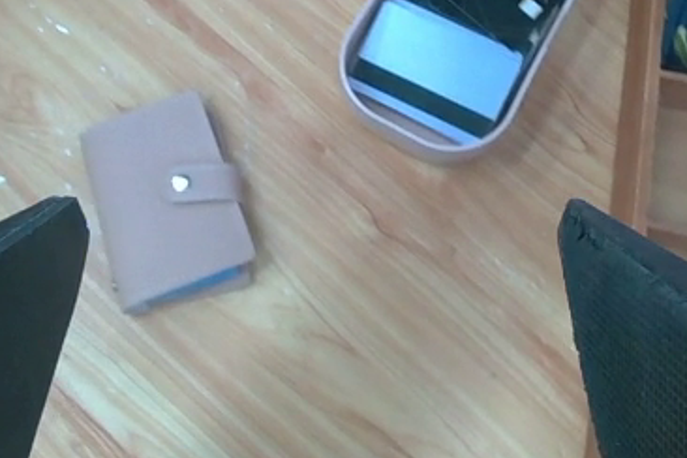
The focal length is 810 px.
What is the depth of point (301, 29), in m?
0.498
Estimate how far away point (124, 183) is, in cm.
44.9
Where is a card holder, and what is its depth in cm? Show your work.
Pixel: (162, 179)
Edge pixels: (146, 105), (193, 294)
Span in the image = sqrt((193 - 146)^2 + (294 - 105)^2) = 195 px
True span ≈ 11.0 cm
Depth = focal length * true span / span in the image = 810 * 11.0 / 195 = 45.7 cm
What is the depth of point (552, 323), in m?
0.443
